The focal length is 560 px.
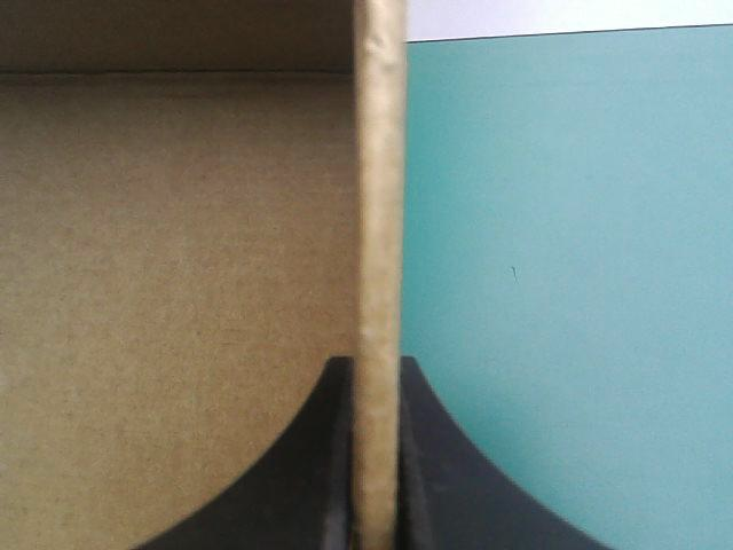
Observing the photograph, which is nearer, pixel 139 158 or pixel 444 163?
pixel 139 158

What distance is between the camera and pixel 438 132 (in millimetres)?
456

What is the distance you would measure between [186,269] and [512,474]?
0.829 feet

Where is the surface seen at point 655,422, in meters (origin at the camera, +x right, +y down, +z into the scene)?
(0.167, 0.100, 0.330)

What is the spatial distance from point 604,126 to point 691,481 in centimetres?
24.2

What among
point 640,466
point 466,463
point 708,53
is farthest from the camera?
point 708,53

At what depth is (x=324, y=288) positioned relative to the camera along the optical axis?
168mm

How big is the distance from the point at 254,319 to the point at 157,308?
0.030 meters

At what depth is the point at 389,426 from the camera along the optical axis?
76mm

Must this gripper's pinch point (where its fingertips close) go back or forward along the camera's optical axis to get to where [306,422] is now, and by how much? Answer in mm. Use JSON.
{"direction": "back", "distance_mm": 32}

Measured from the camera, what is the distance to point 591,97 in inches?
16.97

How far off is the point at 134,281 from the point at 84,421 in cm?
4.6

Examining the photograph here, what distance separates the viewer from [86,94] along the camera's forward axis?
0.172m

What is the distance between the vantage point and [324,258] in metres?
0.168

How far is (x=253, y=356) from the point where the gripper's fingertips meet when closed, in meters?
0.059

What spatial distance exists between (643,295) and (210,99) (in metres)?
0.303

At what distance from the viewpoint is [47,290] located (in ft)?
0.578

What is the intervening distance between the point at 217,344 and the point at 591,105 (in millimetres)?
361

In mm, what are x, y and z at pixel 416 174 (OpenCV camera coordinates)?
(40, -58, 445)

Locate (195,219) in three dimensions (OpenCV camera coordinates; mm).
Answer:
(-51, -9, 170)

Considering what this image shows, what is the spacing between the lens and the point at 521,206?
40.9cm

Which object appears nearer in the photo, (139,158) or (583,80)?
(139,158)

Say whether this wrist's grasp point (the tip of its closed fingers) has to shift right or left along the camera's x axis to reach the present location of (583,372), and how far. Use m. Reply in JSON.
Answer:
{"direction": "right", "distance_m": 0.133}

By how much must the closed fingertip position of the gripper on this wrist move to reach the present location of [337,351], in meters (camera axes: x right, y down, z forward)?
(-0.010, -0.001, 0.047)

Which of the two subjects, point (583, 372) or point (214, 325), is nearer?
point (214, 325)

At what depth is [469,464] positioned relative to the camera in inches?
3.12

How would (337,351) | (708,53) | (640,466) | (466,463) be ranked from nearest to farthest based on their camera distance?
(466,463) → (337,351) → (640,466) → (708,53)
